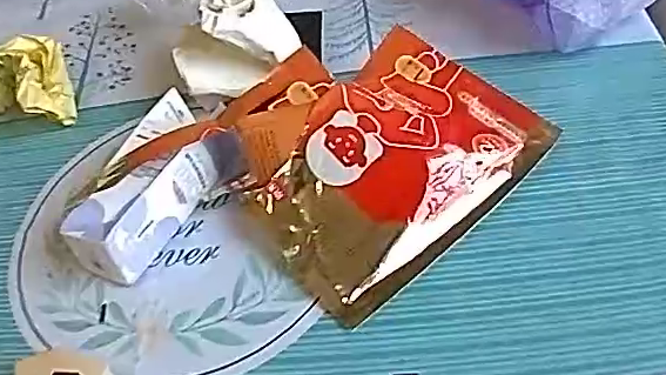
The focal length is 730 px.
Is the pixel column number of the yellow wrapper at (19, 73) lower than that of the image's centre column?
yes
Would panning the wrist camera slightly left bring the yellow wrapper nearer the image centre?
yes
